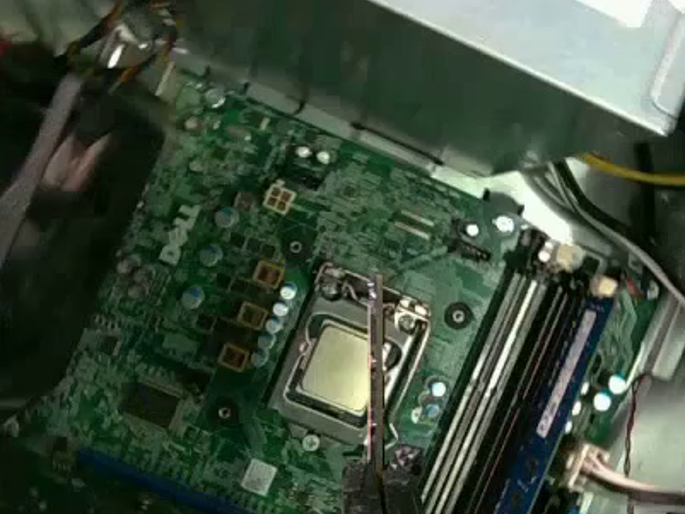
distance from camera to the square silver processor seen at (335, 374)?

It's about 28.5 centimetres away.

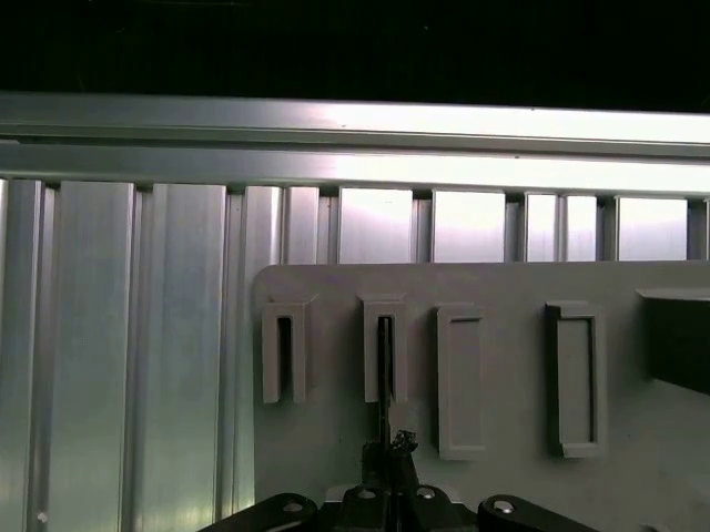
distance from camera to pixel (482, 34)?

It's about 72.5 centimetres away.

